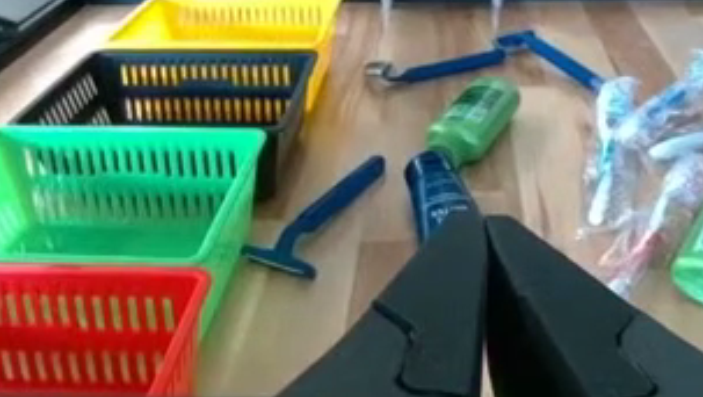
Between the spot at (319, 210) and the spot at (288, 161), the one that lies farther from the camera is the spot at (288, 161).
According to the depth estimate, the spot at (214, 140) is 396 millimetres from the camera.
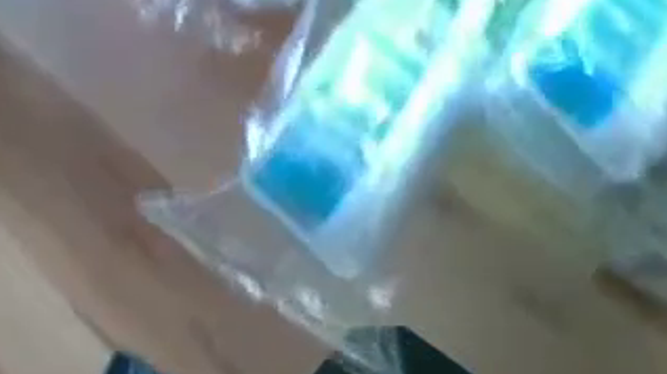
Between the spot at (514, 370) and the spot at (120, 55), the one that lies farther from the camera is the spot at (120, 55).
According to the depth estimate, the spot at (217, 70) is 198 millimetres from the camera.
